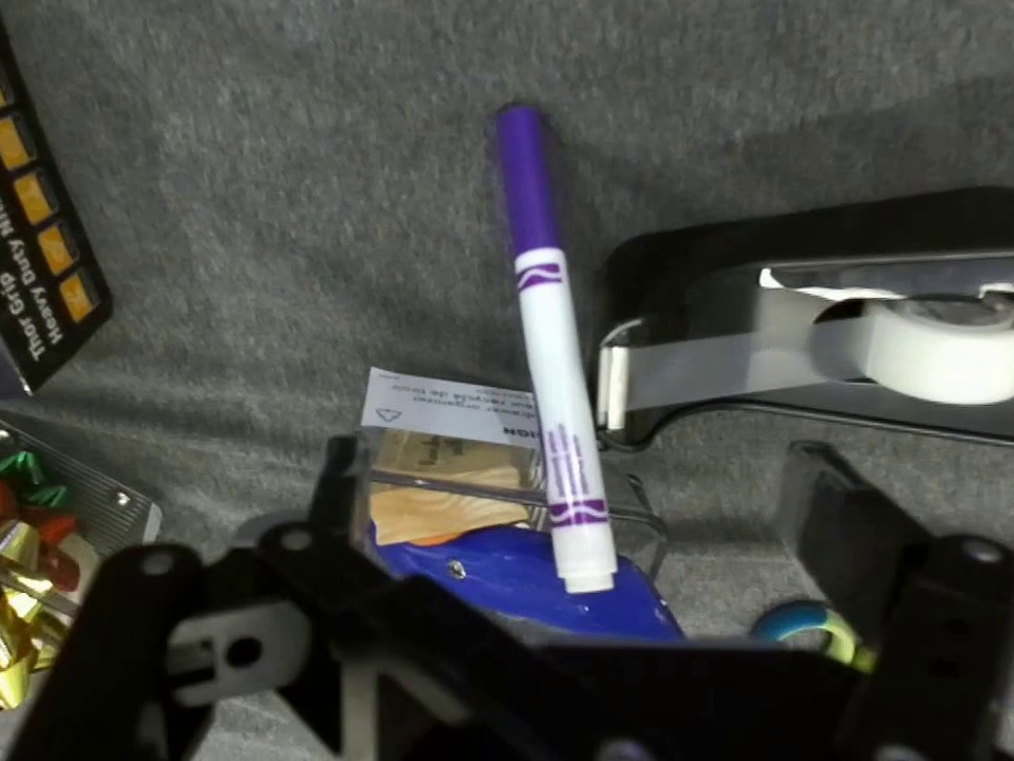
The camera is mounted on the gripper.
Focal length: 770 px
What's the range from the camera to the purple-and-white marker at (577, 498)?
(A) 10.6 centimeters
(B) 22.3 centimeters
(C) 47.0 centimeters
B
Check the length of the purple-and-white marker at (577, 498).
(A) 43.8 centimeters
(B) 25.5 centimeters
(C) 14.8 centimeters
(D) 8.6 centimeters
C
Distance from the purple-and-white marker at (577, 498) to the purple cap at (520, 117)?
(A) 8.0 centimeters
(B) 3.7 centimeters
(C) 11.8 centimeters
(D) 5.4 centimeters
C
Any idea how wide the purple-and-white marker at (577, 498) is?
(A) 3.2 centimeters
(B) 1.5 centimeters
B
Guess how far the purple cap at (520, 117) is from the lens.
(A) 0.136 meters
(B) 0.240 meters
B
